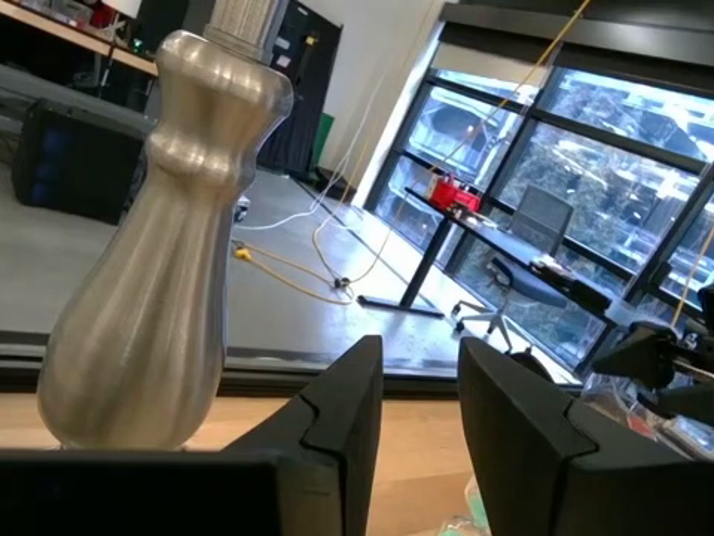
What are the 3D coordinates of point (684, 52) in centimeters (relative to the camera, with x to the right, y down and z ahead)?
(218.6, -143.3, 311.5)

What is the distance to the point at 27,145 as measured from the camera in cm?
234.1

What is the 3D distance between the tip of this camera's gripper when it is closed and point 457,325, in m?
3.49

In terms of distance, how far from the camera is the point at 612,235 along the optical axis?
3465 millimetres

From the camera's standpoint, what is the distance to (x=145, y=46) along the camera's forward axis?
2.60 m

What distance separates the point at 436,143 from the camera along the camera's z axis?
15.809 feet

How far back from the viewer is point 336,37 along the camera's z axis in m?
4.98

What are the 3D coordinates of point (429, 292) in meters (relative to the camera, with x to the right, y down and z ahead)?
(0.579, 0.196, 3.840)

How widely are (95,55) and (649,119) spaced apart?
3.56m

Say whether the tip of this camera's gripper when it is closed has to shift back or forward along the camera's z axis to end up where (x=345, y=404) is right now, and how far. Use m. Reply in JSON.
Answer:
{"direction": "back", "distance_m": 0.037}

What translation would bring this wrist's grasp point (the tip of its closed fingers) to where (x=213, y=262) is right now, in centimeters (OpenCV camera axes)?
(-6.3, -2.2, 5.7)

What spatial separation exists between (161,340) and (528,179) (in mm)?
4234

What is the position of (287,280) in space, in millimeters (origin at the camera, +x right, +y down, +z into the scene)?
(-414, 76, 2921)

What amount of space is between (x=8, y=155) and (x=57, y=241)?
102.6 centimetres

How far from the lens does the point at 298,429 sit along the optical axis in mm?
64

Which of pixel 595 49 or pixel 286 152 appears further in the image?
pixel 286 152

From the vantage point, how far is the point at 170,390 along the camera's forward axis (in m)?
0.17

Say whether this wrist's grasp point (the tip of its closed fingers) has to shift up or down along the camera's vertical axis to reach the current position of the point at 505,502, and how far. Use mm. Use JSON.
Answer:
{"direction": "down", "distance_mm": 18}

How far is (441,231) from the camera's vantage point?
3.03 meters

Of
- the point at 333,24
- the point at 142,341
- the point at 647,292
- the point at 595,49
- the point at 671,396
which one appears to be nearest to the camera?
the point at 142,341

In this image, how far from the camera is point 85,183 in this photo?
98.48 inches

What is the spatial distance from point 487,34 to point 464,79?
17.32 inches

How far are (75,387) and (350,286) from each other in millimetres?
3096

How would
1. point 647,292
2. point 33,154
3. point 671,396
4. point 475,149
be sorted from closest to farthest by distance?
point 671,396, point 33,154, point 647,292, point 475,149

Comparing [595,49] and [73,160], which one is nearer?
[73,160]

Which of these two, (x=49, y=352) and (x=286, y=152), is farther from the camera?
(x=286, y=152)

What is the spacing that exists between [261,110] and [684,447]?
0.63 meters
